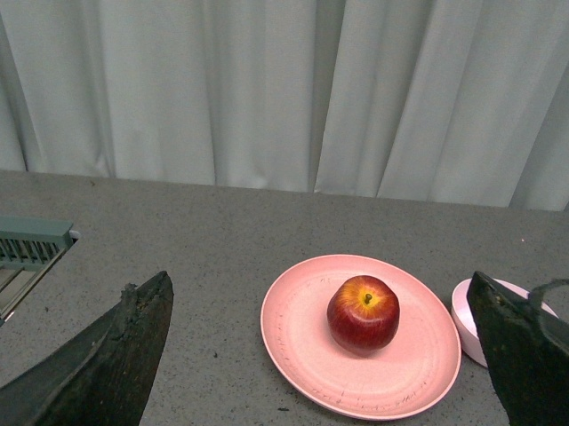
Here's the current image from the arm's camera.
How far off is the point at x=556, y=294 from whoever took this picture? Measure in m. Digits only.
0.512
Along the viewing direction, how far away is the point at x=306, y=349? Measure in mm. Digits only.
405
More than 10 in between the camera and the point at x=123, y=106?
Yep
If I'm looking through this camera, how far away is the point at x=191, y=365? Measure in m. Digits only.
0.388
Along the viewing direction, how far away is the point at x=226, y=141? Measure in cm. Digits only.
69.3
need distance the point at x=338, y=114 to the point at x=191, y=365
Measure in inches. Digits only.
18.4
